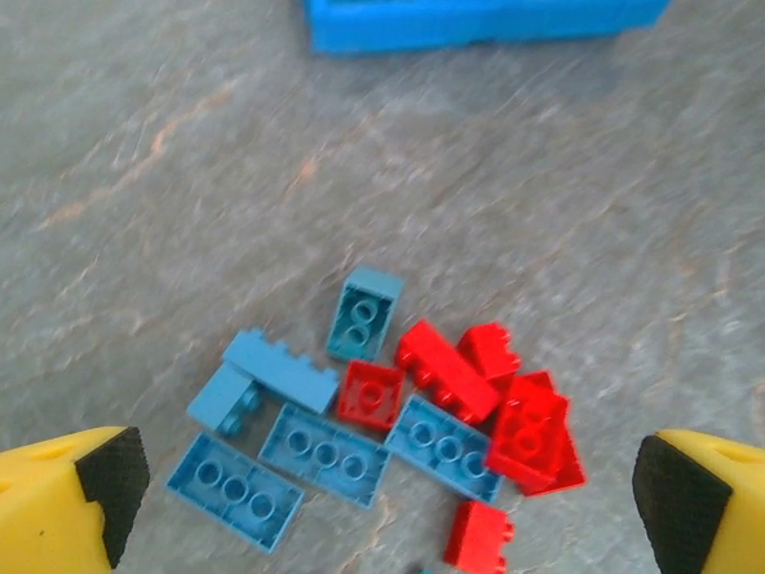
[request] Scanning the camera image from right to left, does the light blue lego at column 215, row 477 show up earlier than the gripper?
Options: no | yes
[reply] no
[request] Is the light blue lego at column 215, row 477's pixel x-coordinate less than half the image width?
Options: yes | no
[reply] yes
